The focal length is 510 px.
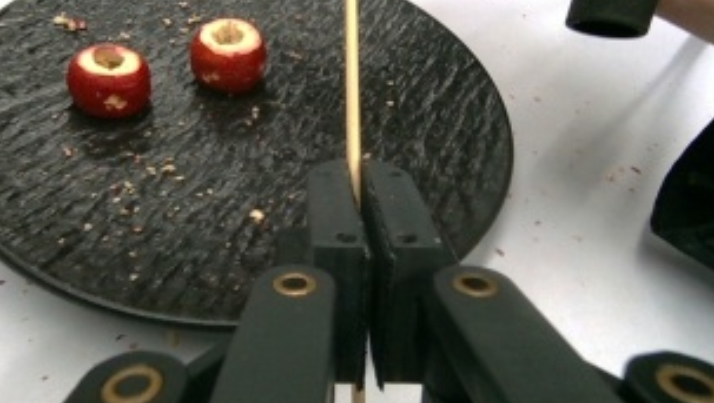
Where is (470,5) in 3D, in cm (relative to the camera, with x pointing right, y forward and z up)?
(6.8, 31.1, 11.8)

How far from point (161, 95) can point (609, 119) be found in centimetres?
20.9

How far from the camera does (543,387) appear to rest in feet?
0.18

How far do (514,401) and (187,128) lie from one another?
16.0 centimetres

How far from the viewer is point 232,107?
0.20m

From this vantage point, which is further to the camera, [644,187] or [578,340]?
[644,187]

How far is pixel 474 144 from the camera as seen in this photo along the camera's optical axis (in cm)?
19.6

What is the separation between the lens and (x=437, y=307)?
70mm

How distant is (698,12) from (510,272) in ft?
0.32

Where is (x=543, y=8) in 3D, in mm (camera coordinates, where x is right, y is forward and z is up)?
(115, 326, 121)

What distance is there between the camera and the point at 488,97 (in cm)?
21.3

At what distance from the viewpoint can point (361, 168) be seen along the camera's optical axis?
0.10 meters

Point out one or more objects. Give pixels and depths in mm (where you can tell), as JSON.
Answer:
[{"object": "thin wooden skewer", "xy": [349, 43]}, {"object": "dark round plate", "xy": [36, 234], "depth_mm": 132}]

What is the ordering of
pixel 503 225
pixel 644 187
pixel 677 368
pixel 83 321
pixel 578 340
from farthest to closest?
pixel 644 187
pixel 503 225
pixel 578 340
pixel 83 321
pixel 677 368

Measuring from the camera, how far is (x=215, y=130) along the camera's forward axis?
0.19 metres

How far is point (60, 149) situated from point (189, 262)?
2.56 inches

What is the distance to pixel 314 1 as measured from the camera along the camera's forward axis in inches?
9.80

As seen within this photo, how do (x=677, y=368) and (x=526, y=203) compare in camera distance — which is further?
(x=526, y=203)
